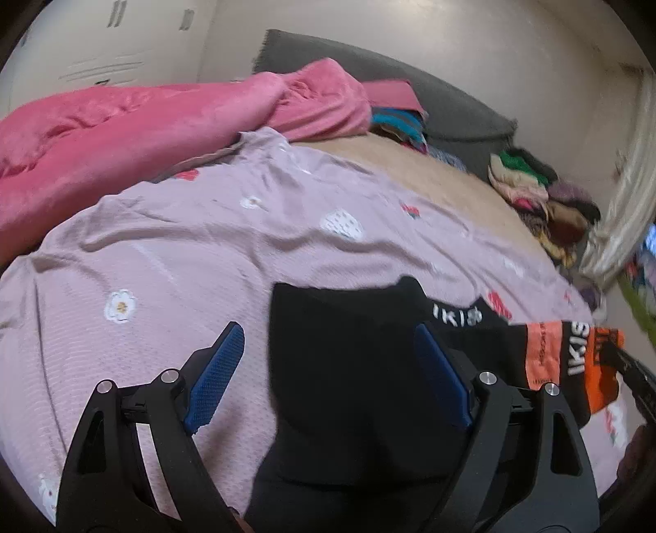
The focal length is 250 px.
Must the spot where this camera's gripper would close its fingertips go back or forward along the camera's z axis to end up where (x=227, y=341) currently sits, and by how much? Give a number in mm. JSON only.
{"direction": "back", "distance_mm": 32}

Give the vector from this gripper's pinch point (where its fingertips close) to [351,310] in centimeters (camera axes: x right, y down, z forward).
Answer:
(2.2, 1.1, 10.2)

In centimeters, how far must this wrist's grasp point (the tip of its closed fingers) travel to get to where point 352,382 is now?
7.7

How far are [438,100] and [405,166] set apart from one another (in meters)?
1.14

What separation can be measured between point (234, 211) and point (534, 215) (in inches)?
71.06

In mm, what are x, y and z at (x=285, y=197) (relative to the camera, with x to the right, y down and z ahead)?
(-66, -100, 387)

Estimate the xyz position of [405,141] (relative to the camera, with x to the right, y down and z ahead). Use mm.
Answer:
(496, -758, 1424)

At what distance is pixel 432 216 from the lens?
548mm

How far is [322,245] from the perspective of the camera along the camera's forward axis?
298mm

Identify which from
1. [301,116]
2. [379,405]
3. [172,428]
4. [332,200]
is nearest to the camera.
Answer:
[172,428]

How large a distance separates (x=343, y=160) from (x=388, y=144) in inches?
32.75

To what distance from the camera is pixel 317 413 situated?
0.15 m

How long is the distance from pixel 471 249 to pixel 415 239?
16.8 cm

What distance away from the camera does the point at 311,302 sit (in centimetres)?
22.3

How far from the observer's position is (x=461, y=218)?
0.59 meters

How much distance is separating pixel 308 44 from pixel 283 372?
221.0 centimetres

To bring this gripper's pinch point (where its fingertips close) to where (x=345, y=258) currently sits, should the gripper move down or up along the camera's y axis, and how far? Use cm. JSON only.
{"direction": "up", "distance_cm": 3.8}

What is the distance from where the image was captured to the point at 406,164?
1005 mm

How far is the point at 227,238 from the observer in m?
0.26

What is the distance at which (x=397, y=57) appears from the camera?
4.978 ft

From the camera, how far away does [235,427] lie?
0.452ft

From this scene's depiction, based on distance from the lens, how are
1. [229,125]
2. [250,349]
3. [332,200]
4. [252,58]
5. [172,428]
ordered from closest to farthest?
1. [172,428]
2. [250,349]
3. [332,200]
4. [229,125]
5. [252,58]

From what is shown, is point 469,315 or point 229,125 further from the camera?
point 229,125

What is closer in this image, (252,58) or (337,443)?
(337,443)

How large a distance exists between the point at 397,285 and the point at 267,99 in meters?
0.60

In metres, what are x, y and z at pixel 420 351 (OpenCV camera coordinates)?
(0.042, 0.041, 0.104)
